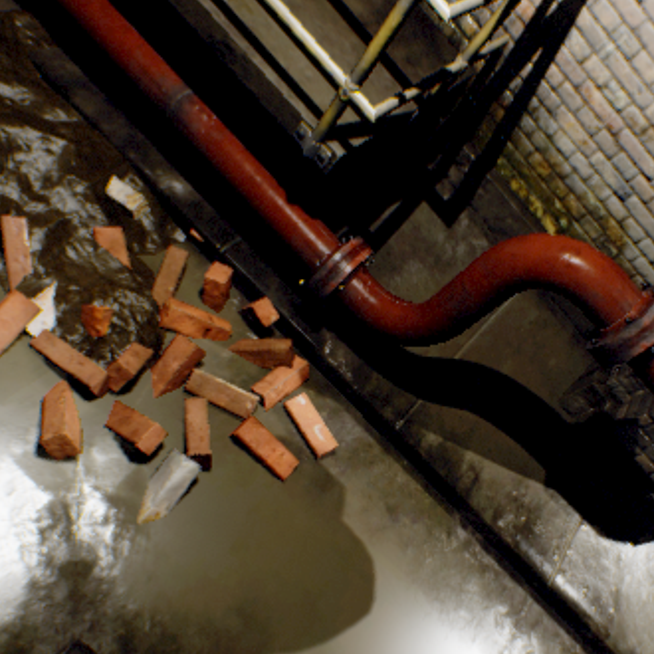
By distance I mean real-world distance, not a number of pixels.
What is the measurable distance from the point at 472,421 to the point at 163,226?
1912 mm

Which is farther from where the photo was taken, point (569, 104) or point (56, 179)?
point (569, 104)

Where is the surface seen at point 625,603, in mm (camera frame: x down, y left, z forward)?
(1684, -1815, 3440)

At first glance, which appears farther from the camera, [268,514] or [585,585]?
[585,585]

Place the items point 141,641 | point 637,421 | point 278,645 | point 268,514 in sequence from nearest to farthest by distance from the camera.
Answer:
point 141,641 < point 278,645 < point 268,514 < point 637,421

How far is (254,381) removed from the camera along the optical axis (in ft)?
10.5

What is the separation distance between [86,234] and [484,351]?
84.9 inches

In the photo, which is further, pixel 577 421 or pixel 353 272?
pixel 577 421

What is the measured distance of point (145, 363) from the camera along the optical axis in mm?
2896

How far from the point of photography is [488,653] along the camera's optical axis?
302 cm

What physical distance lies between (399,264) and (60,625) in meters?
2.44

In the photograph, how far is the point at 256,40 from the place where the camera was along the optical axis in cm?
282

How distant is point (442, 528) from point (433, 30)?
269 centimetres

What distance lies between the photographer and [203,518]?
274cm

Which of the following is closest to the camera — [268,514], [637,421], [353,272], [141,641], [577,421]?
[141,641]

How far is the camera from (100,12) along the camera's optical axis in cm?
315

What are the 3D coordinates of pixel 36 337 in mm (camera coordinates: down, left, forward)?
(73, 1132, 2798)

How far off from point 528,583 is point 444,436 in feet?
3.26

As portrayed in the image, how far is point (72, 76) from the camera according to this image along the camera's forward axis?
342 centimetres

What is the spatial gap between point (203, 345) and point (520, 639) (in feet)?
7.43

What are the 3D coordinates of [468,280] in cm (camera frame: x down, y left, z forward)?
(-19, -61, 268)

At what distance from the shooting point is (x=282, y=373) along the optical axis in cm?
320

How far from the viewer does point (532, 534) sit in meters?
3.37
